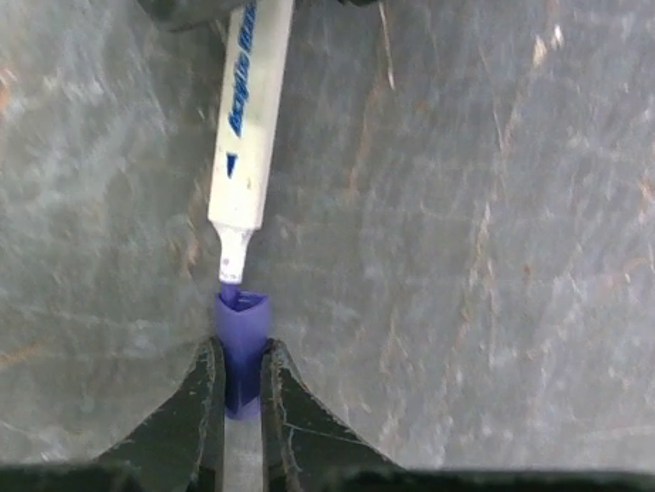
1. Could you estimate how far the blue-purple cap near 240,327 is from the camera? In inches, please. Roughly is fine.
Approx. 5 in.
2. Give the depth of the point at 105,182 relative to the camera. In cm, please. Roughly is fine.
Approx. 13 cm.
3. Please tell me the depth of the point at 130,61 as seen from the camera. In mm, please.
Approx. 126 mm.
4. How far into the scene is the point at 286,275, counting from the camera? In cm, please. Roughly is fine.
Approx. 16 cm.
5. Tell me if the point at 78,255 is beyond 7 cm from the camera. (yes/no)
Yes.
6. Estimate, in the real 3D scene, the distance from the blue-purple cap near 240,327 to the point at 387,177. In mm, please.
Approx. 58 mm.
